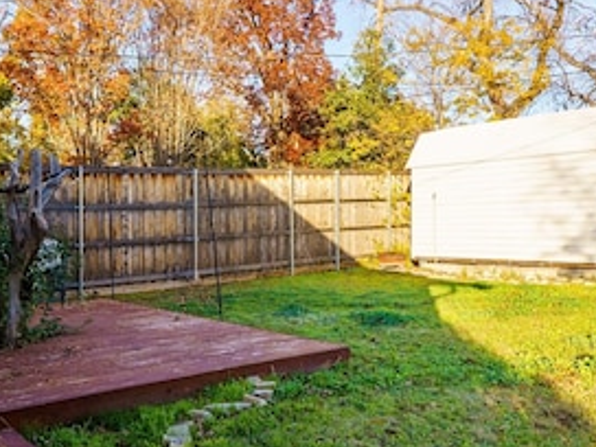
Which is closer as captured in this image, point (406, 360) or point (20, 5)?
point (406, 360)

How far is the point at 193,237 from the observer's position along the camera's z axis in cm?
1036

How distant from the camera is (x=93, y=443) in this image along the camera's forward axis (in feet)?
11.1

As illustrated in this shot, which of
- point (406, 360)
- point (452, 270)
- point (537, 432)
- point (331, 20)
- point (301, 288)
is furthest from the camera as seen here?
point (331, 20)

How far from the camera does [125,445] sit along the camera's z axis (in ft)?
11.4

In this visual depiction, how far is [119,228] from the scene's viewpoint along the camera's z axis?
9.35 m

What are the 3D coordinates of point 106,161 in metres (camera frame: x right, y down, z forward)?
(-4.64, -1.50, 15.03)

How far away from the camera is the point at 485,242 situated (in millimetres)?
12246

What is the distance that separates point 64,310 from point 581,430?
533 cm

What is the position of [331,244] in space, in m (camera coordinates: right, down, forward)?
(0.58, 0.41, 12.84)

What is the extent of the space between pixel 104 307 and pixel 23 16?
8922 millimetres

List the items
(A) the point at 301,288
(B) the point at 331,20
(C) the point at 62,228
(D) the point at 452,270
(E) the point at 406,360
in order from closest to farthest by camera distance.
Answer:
(E) the point at 406,360, (C) the point at 62,228, (A) the point at 301,288, (D) the point at 452,270, (B) the point at 331,20

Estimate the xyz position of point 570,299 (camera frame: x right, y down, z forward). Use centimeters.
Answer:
(352, 101, 919)

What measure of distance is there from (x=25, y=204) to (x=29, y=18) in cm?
1029

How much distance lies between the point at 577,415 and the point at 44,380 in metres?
3.38

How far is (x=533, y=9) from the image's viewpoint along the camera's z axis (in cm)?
1743

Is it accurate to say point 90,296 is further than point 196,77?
No

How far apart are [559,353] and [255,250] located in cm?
631

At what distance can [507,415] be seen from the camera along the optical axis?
13.9 ft

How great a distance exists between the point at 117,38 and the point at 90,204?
6393 millimetres

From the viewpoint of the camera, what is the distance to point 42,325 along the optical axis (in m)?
5.43

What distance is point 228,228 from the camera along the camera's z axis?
1089 centimetres

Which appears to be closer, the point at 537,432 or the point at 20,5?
the point at 537,432
